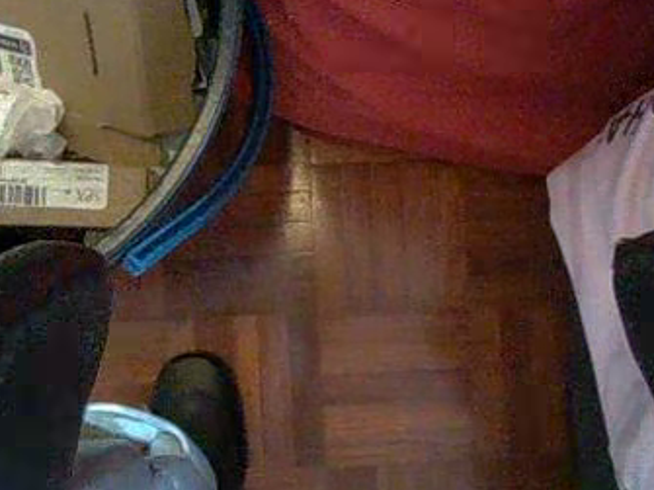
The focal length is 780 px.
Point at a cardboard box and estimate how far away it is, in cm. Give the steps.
Pixel: (67, 194)
Edges: (35, 224), (36, 162)
Size in the image = √((36 − 35)² + (224 − 162)²) = 62 px
Real size ≈ 3.7 cm
Depth = focal length × real size ÷ size in the image = 780 × 3.7 ÷ 62 = 46.5 cm
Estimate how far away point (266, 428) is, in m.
0.629
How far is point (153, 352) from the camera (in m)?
0.632
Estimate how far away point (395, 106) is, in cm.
51.2
